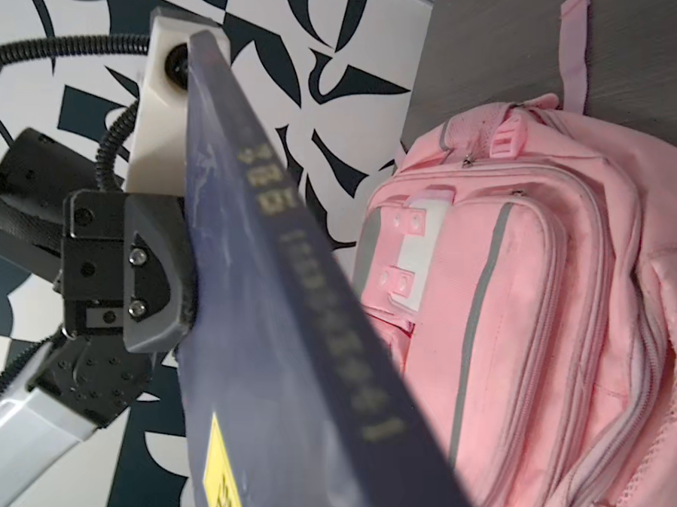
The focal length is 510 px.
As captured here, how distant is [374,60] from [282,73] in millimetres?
142

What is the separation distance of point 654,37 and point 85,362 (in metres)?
0.438

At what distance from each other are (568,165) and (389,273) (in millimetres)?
203

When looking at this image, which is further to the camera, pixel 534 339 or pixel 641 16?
pixel 641 16

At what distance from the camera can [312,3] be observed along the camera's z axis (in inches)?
29.05

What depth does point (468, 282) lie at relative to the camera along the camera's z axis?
0.360m

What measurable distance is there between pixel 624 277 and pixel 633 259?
11 mm

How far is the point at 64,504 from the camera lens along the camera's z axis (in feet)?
2.420

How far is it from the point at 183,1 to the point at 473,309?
1.888ft

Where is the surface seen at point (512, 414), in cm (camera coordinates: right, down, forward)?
(10.4, 9.0, 29.6)

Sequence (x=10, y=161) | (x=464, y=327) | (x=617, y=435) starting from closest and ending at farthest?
(x=617, y=435) → (x=10, y=161) → (x=464, y=327)

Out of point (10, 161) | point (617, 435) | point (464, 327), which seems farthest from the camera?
point (464, 327)

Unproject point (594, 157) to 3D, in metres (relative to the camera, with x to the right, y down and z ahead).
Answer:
(0.161, -0.056, 0.315)

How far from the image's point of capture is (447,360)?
364 millimetres

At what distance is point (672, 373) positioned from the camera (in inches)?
9.68

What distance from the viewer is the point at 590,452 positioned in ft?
0.821

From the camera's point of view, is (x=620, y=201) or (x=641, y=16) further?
(x=641, y=16)

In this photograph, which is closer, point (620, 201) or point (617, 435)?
point (617, 435)

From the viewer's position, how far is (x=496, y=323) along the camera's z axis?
323 mm

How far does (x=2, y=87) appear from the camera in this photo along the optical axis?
65.0cm

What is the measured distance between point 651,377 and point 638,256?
6.2 centimetres

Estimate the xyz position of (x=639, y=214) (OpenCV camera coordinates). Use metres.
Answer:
(0.166, -0.019, 0.274)

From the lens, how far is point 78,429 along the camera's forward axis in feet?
1.037
